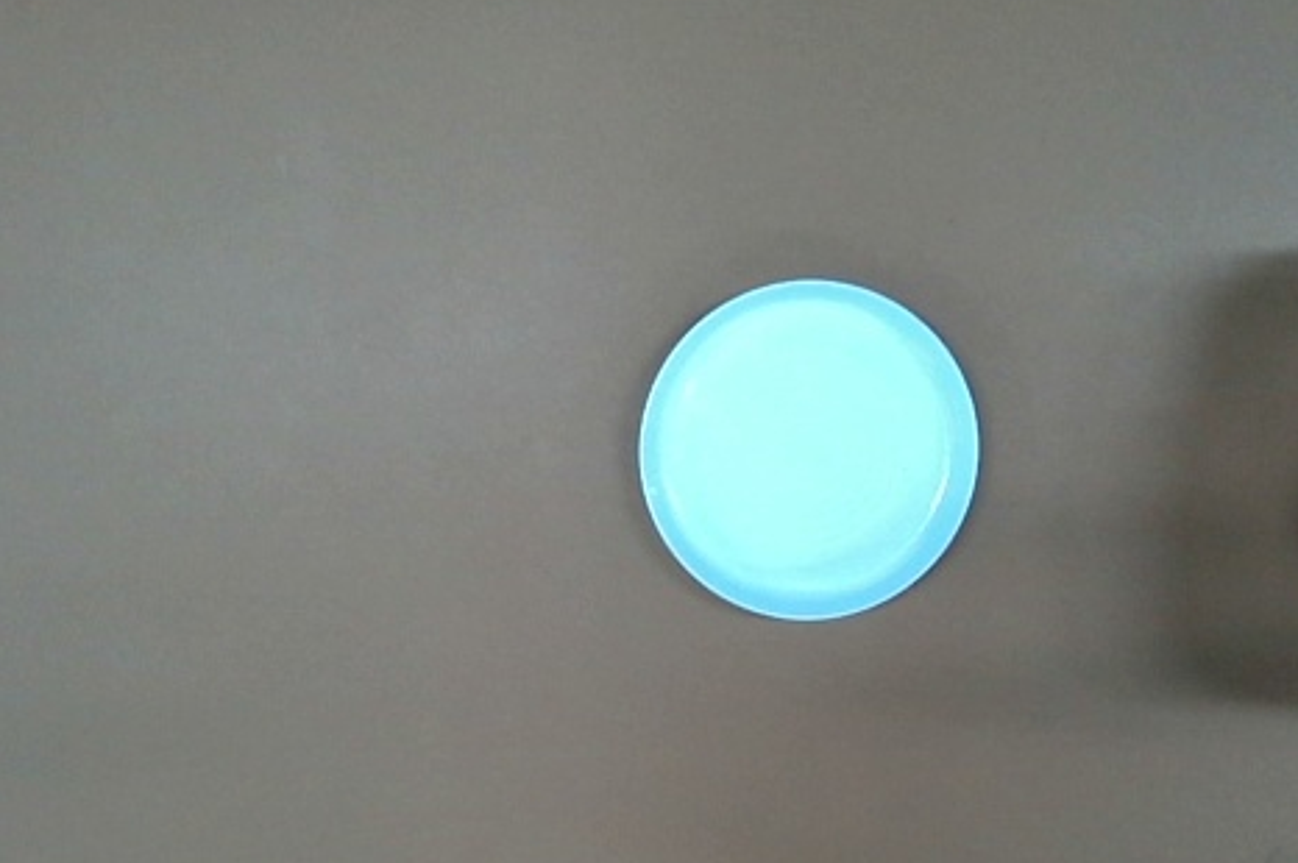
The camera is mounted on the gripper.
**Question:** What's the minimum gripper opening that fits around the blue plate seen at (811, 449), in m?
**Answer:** I'd estimate 0.187 m.

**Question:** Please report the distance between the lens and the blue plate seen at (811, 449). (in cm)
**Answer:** The depth is 60.2 cm.

